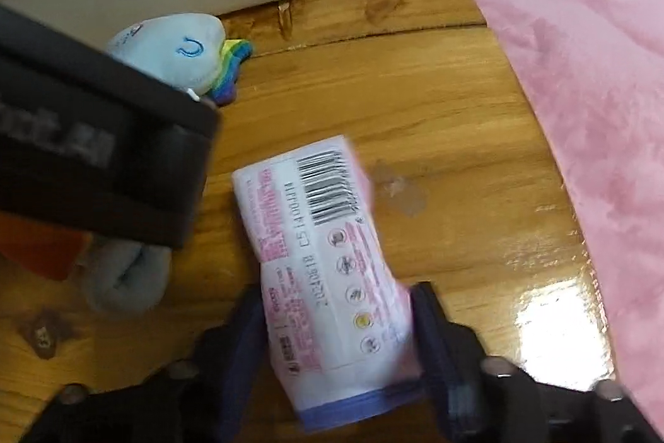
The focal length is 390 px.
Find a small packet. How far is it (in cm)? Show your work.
Position in the image: (336, 310)
Edges: (264, 300), (388, 268)
Apparent size = √((388 − 264)² + (300 − 268)²) = 128 px
Physical size ≈ 3.8 cm
Depth = focal length × physical size ÷ apparent size = 390 × 3.8 ÷ 128 = 11.6 cm
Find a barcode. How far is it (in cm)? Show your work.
Position in the image: (326, 178)
Edges: (305, 193), (350, 181)
Apparent size = √((350 − 305)² + (193 − 181)²) = 47 px
Physical size ≈ 1.5 cm
Depth = focal length × physical size ÷ apparent size = 390 × 1.5 ÷ 47 = 12.4 cm
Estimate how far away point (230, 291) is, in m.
0.13
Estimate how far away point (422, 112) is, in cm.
14.6
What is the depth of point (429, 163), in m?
0.14
